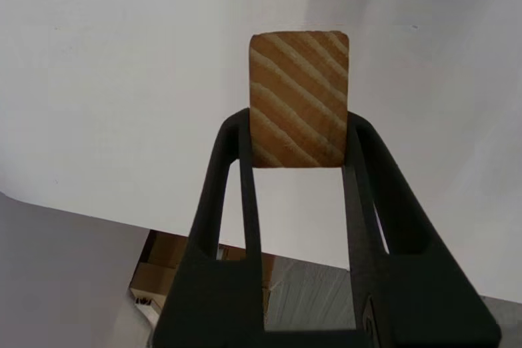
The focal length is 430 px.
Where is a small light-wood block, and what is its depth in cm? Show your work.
Pixel: (298, 98)
Edges: (298, 31), (298, 167)
Size in pixels = 167 - 31 = 136 px
Real size ≈ 3.5 cm
Distance from the camera = focal length × real size / size in pixels = 430 × 3.5 / 136 = 11.1 cm
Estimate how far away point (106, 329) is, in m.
0.713
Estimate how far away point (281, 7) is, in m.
0.189
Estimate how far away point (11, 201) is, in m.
0.419
